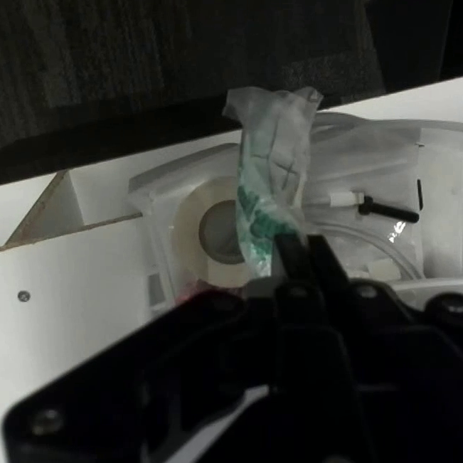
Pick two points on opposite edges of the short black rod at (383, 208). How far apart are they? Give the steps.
Actual size ≈ 3.3 cm
Edge pixels: (358, 204), (419, 214)
Size in the image = √((419 - 358)² + (214 - 204)²) = 62 px
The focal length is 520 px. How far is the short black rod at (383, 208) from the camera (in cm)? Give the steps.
Depth = focal length × actual size / size in the image = 520 × 3.3 / 62 = 27.7 cm
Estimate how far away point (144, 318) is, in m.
0.35
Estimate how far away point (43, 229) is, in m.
0.41
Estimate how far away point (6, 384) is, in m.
0.35
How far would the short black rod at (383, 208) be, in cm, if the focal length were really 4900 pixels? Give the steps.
Depth = focal length × actual size / size in the image = 4900 × 3.3 / 62 = 260.8 cm
